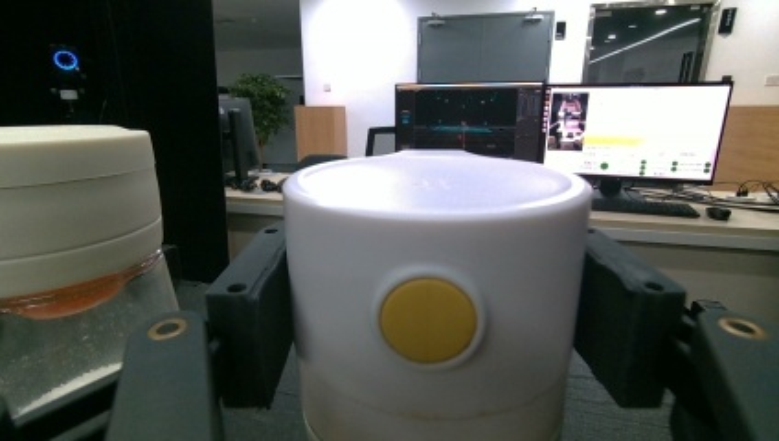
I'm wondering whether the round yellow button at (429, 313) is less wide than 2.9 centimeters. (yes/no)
yes
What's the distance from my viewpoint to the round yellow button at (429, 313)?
about 6.0 centimeters
